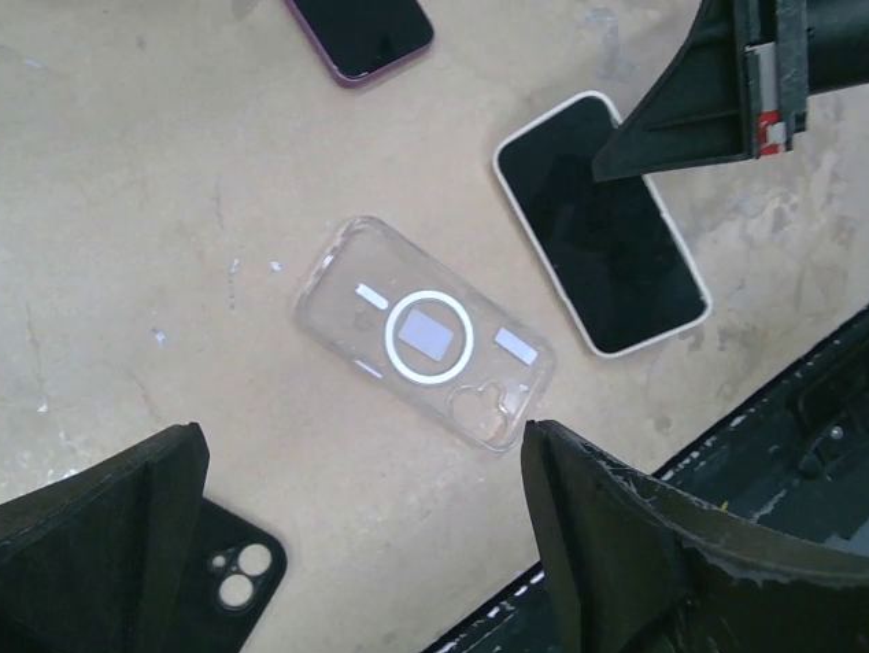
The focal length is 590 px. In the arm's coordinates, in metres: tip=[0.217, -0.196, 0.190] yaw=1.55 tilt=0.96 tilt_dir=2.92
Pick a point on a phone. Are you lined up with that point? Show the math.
Phone: pixel (599, 227)
Where the gripper would land if lowered vertically: (288, 414)
Offset right in the picture ~ 0.192 m
Offset up in the picture ~ 0.117 m
Picture right, in the arm's axes = (cos(yaw), sin(yaw)) = (cos(1.55), sin(1.55)) = (0.021, 1.000)
Picture up, in the arm's axes = (-sin(yaw), cos(yaw)) = (-1.000, 0.021)
Move = offset right * picture right + offset up * picture up = 0.192 * (0.021, 1.000) + 0.117 * (-1.000, 0.021) = (-0.113, 0.194) m
Goal = tip + move = (0.217, -0.196) + (-0.113, 0.194) = (0.104, -0.002) m
Length of the move = sqrt((-0.113)**2 + 0.194**2) = 0.225 m
Lined up (within 0.02 m)? 0.225 >= 0.02, so no
